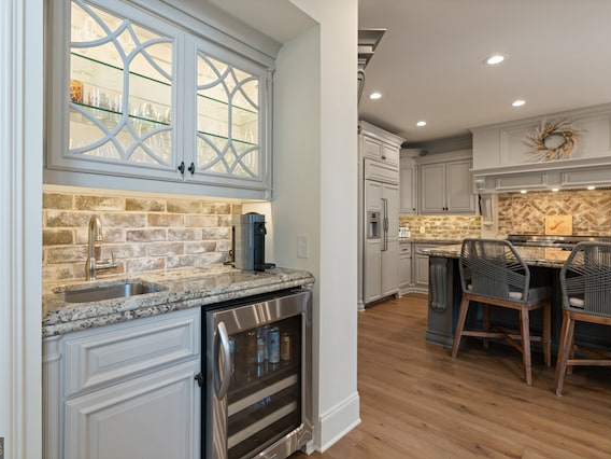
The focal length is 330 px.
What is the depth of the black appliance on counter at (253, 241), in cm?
177.9
